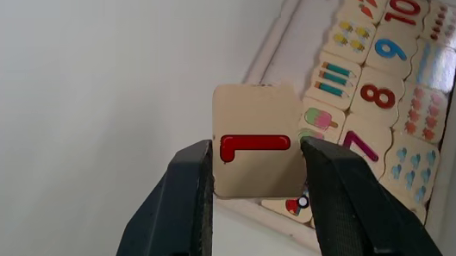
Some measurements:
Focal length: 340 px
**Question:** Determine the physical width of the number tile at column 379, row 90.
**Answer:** ~1.0 inches

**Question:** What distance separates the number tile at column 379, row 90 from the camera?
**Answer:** ~8.1 inches

